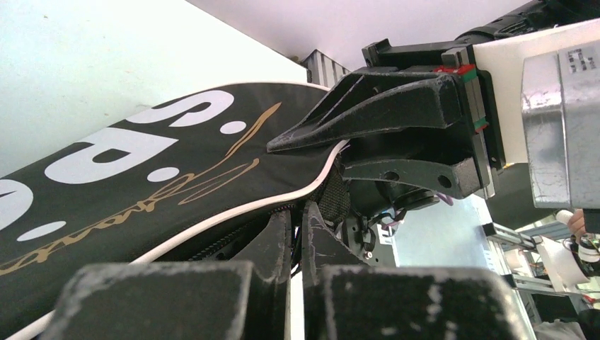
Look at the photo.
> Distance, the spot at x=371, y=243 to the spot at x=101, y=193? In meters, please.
0.347 m or so.
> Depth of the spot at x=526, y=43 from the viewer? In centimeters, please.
The depth is 11.0 cm.
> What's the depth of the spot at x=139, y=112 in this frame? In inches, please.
About 12.4 in from the camera.
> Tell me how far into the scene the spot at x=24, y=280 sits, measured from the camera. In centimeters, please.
Somewhere near 12.8 cm.
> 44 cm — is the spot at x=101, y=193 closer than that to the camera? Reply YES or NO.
YES
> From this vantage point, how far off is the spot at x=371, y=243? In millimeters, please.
Roughly 433 mm.
